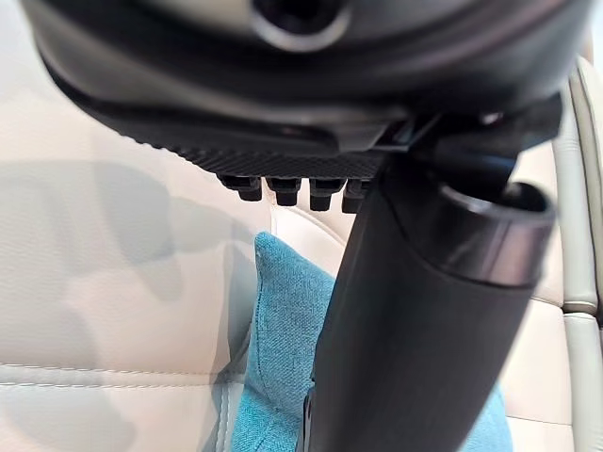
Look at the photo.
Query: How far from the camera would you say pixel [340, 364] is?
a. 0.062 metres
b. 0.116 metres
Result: a
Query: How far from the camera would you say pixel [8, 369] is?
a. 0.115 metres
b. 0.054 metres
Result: a
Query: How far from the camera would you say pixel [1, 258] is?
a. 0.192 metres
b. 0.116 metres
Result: b
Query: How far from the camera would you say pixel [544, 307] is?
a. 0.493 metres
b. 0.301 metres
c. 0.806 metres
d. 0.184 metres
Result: a
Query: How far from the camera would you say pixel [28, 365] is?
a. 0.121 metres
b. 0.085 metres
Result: a
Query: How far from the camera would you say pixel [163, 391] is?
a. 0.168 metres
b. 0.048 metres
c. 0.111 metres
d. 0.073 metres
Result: a
